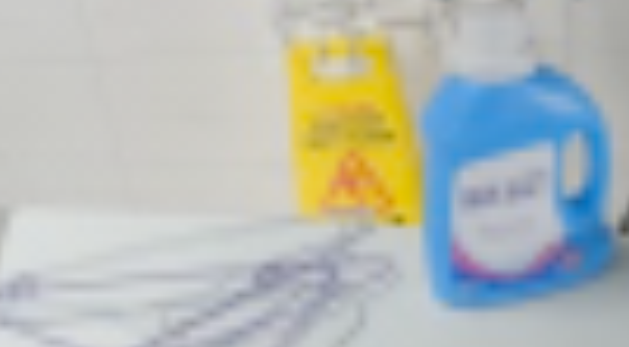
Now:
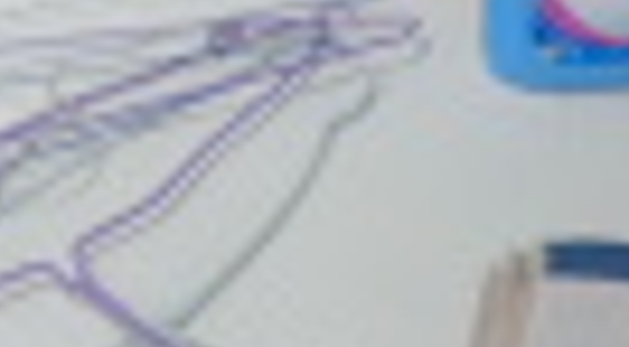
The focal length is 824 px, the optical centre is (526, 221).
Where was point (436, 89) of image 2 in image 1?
[402, 312]
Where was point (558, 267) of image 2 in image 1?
out of view
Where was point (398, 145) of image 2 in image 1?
out of view
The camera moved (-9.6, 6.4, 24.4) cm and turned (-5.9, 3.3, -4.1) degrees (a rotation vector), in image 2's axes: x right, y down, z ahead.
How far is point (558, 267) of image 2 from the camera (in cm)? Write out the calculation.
In image 1: out of view, so can't triangulate
Estimated depth ≈ 29.2 cm
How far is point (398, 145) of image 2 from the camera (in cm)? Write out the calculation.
In image 1: out of view, so can't triangulate
Estimated depth ≈ 36.5 cm
